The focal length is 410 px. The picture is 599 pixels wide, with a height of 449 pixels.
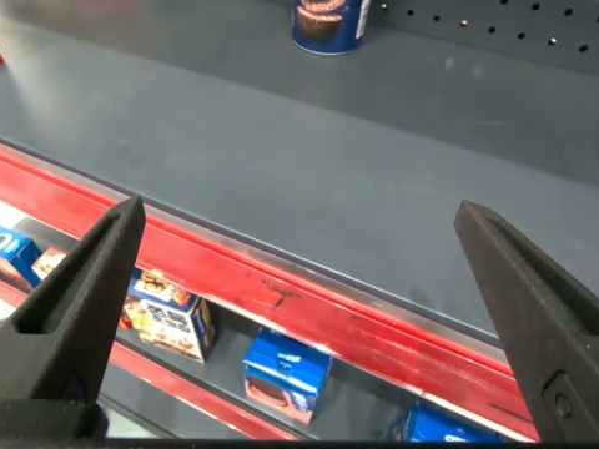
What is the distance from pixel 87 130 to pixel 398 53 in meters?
0.28

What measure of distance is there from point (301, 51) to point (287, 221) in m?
0.19

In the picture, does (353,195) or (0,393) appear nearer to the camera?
(0,393)

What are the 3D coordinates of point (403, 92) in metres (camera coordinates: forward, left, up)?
(0.347, -0.087, 0.111)

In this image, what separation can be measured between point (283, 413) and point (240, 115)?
406mm

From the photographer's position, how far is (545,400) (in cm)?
8.5

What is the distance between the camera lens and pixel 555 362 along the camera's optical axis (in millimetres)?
82

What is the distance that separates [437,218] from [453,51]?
19.9 centimetres

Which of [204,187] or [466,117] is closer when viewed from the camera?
[204,187]

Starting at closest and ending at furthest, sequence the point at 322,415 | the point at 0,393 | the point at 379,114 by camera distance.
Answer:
the point at 0,393 → the point at 379,114 → the point at 322,415

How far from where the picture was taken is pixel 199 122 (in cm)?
31.0

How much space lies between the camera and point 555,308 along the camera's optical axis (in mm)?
85

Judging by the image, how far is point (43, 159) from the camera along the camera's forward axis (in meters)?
0.28

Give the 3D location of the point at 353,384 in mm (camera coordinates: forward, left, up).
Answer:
(570, -74, -222)

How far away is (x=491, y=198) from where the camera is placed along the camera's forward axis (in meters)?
0.29

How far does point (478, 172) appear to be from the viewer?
302 millimetres

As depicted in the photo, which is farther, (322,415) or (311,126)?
(322,415)

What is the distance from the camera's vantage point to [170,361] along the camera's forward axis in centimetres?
57.9

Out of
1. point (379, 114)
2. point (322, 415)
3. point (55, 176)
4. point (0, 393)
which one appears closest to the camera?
point (0, 393)

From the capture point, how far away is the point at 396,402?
1.833ft

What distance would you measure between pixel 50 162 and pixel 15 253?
379 millimetres

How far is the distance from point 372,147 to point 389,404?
39.6 cm

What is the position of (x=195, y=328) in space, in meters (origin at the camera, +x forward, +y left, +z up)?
(0.512, 0.133, -0.133)
